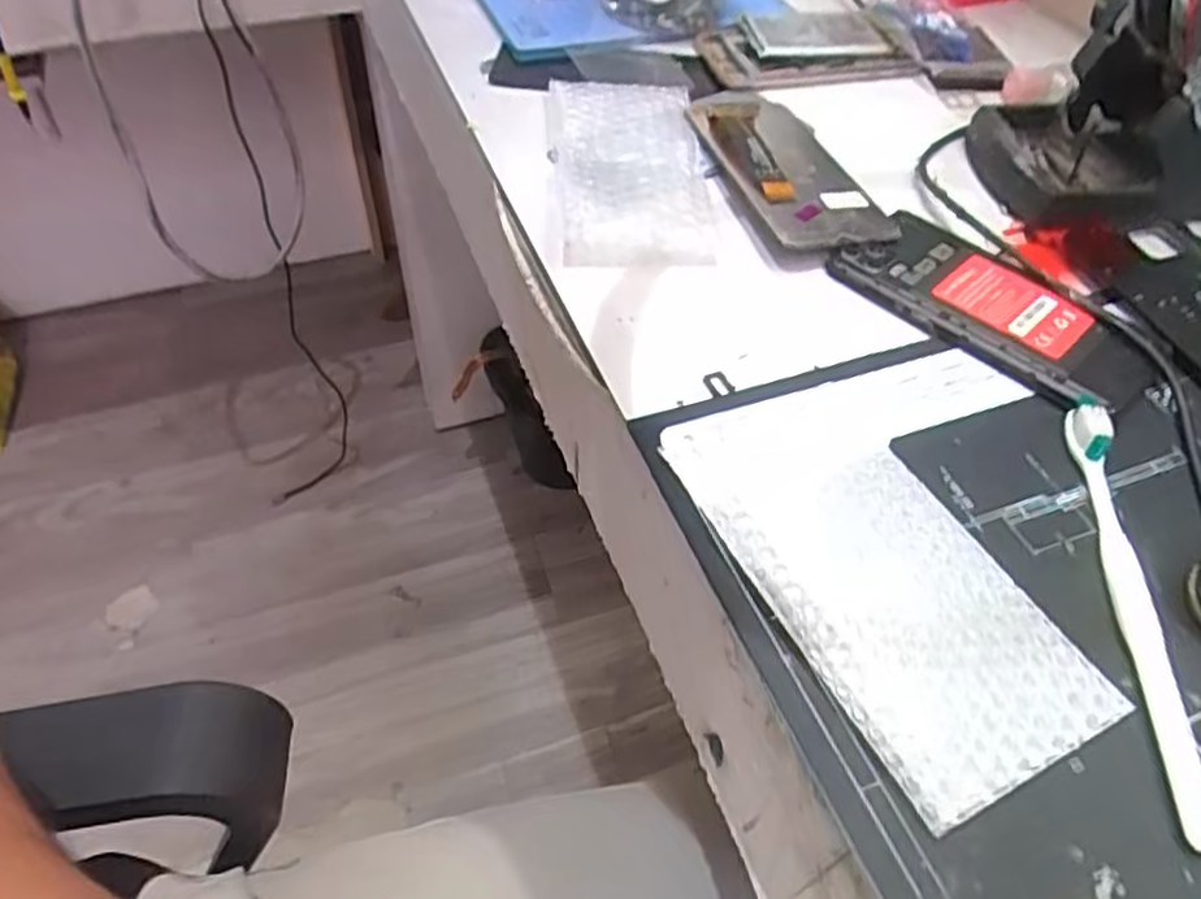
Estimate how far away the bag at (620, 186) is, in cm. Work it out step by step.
Opposite edges: (631, 84), (631, 267)
Physical size ≈ 10.7 cm
Apparent size = 267 − 84 = 183 px
Focal length ≈ 840 px
Distance from the camera = focal length × physical size ÷ apparent size = 840 × 10.7 ÷ 183 = 49.1 cm
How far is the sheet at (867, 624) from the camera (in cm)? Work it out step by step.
Opposite edges: (784, 394), (1042, 772)
Physical size ≈ 18.2 cm
Apparent size = √((1042 − 784)² + (772 − 394)²) = 458 px
Distance from the camera = focal length × physical size ÷ apparent size = 840 × 18.2 ÷ 458 = 33.4 cm
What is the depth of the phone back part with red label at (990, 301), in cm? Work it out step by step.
Opposite edges: (841, 248), (1132, 403)
Physical size ≈ 16.5 cm
Apparent size = √((1132 − 841)² + (403 − 248)²) = 330 px
Distance from the camera = focal length × physical size ÷ apparent size = 840 × 16.5 ÷ 330 = 42.0 cm
